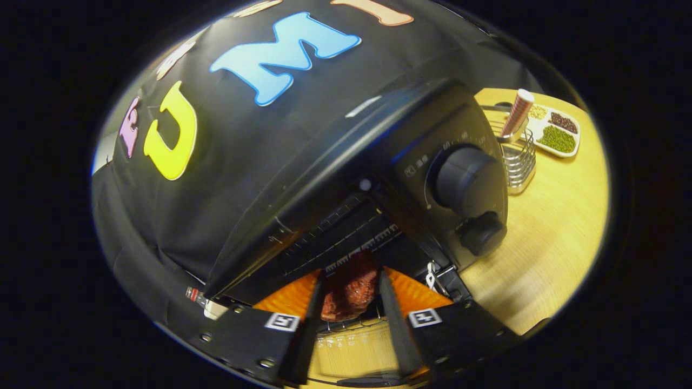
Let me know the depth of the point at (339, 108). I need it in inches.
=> 13.7 inches.
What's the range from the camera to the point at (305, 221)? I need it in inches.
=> 2.9 inches.
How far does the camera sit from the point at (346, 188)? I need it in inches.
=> 2.7 inches.
